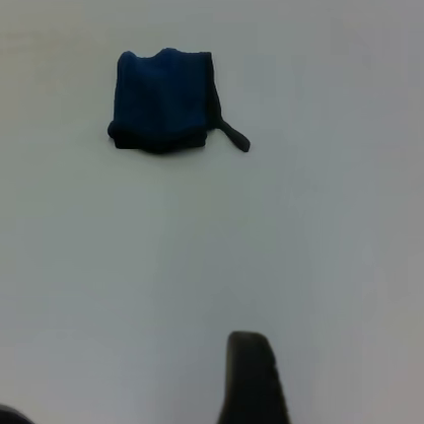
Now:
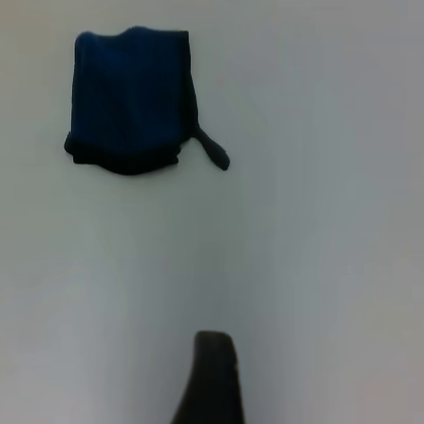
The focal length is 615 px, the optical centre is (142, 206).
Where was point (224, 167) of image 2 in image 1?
[245, 150]
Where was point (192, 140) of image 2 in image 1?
[216, 130]
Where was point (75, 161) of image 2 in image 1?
[116, 146]
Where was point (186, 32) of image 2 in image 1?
[209, 53]
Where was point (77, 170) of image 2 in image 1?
[117, 152]
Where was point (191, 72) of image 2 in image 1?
[214, 81]
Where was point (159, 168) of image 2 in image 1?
[189, 149]
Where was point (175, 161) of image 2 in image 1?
[203, 145]
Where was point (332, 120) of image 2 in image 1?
[339, 115]
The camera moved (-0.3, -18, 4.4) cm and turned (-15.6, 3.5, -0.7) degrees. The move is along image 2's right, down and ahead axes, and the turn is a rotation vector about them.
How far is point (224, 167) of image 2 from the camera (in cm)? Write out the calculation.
In image 1: (245, 150)
Lens distortion: small
Without the rotation = (245, 150) rotated by (15.6, -3.5, 0.7) degrees = (214, -25)
Parallax in y = -25 − 167 = -192 px
Pixels from centre = -25 − 206 = -231 px
Depth = (focal length × move down − pixels from centre × move ahead) / parallax = (615 × (-18) − (-231) × 4.4) / (-192) = (-11070 − (-1016.4)) / (-192) = -10053.6 / (-192) = 52.4 cm
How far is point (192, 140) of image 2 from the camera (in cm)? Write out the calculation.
In image 1: (216, 130)
Lens distortion: small
Without the rotation = (216, 130) rotated by (15.6, -3.5, 0.7) degrees = (184, -49)
Parallax in y = -49 − 140 = -189 px
Pixels from centre = -49 − 206 = -255 px
Depth = (focal length × move down − pixels from centre × move ahead) / parallax = (615 × (-18) − (-255) × 4.4) / (-189) = (-11070 − (-1122)) / (-189) = -9948 / (-189) = 52.6 cm
